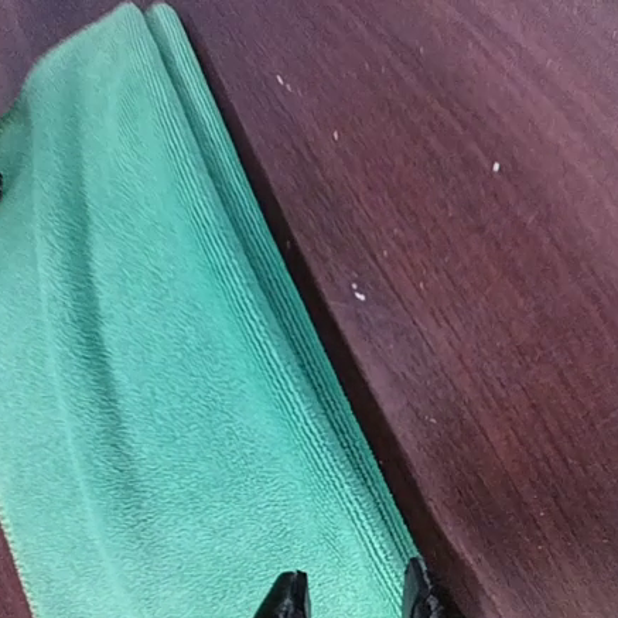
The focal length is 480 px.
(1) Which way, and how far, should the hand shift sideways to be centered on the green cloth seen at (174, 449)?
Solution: My estimate is 0.059 meters to the left.
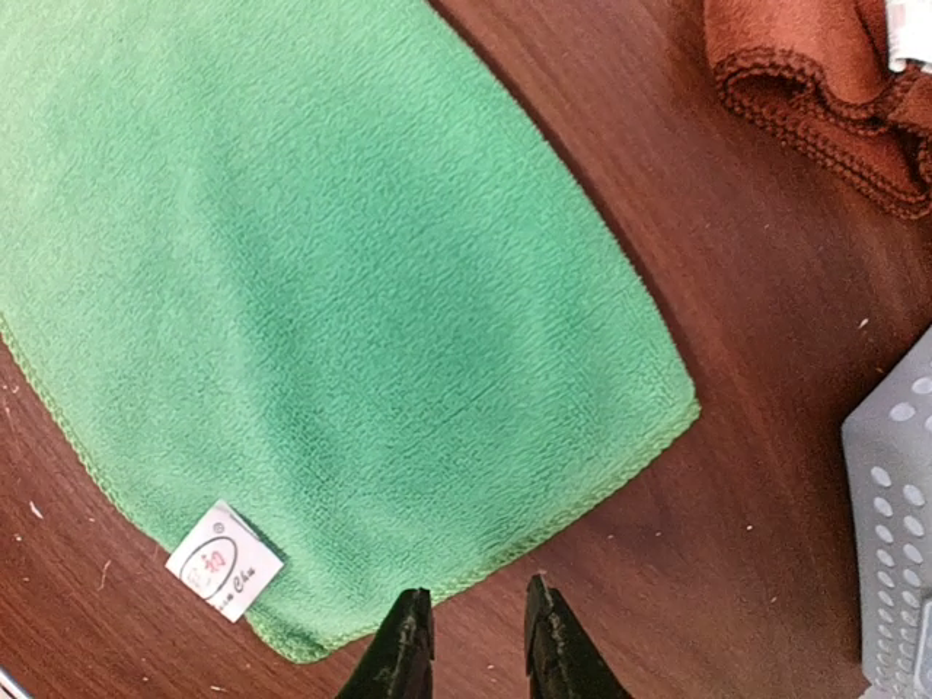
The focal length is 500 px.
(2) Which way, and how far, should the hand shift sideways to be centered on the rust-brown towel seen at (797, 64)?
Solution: My estimate is 0.083 meters to the right.
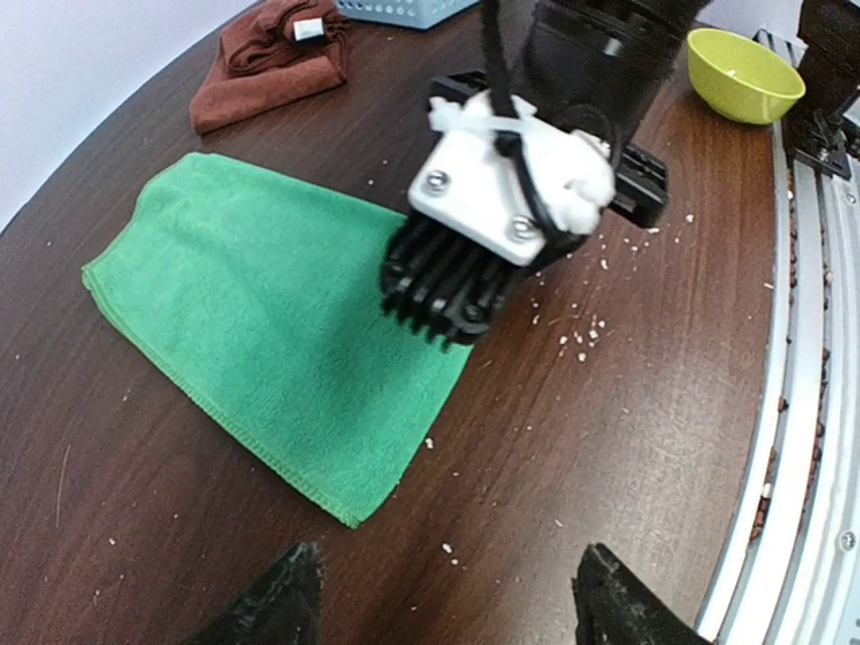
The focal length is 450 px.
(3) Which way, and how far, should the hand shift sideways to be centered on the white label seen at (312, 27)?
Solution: My estimate is 0.118 meters to the left.
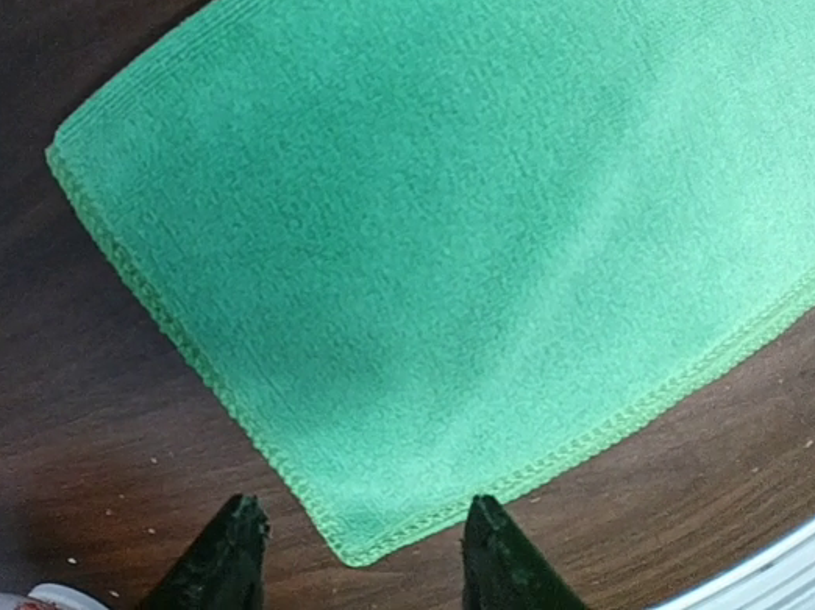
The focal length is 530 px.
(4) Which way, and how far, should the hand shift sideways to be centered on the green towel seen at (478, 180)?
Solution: My estimate is 0.026 meters to the right.
